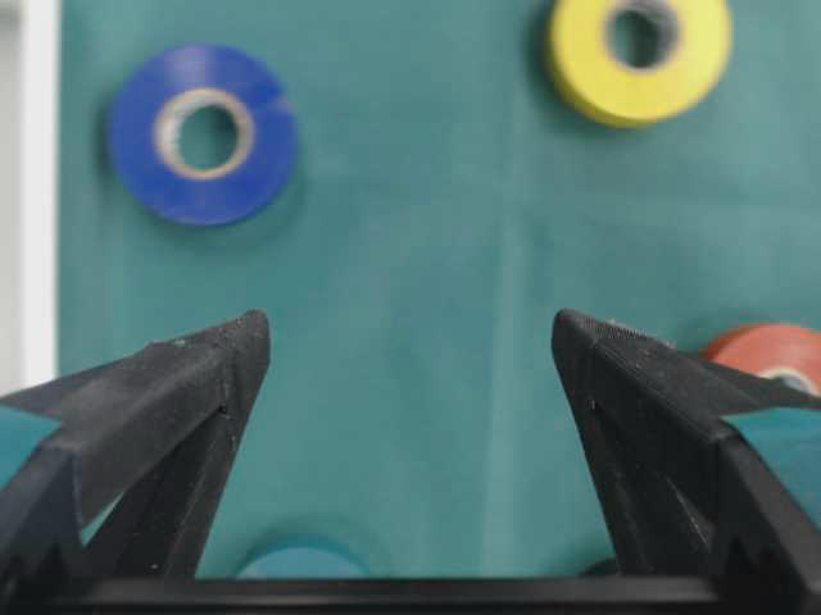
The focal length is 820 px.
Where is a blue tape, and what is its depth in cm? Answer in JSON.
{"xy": [195, 69], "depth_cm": 33.7}
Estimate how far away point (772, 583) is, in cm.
8.4
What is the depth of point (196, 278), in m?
0.355
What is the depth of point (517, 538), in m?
0.364
